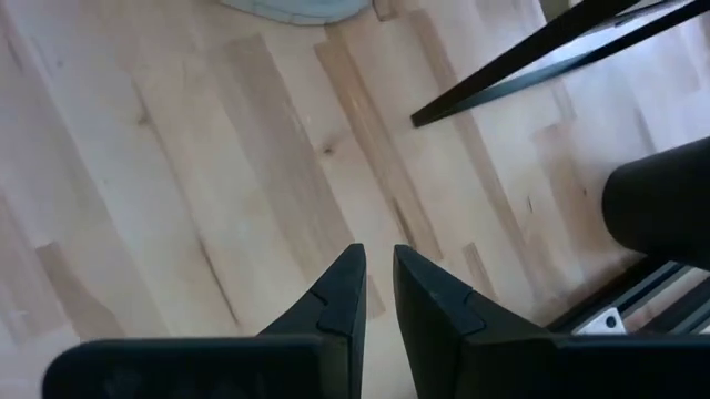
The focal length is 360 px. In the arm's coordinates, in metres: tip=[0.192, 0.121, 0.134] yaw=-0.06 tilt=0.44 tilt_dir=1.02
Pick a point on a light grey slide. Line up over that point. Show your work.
Light grey slide: at (294, 17)
Where the gripper would land: (322, 228)
Gap right in the picture ~ -0.020 m
Gap up in the picture ~ 0.151 m
Picture right, in the arm's axes = (cos(yaw), sin(yaw)) = (cos(-0.06), sin(-0.06)) = (0.998, -0.060)
Picture up, in the arm's axes = (-sin(yaw), cos(yaw)) = (0.060, 0.998)
Move = gap right * picture right + gap up * picture up = -0.020 * (0.998, -0.060) + 0.151 * (0.060, 0.998) = (-0.011, 0.152) m
Goal = tip + move = (0.192, 0.121) + (-0.011, 0.152) = (0.181, 0.273) m
Length of the move = sqrt((-0.011)**2 + 0.152**2) = 0.152 m
Lined up to begin with (within 0.02 m)? 0.152 >= 0.02, so no
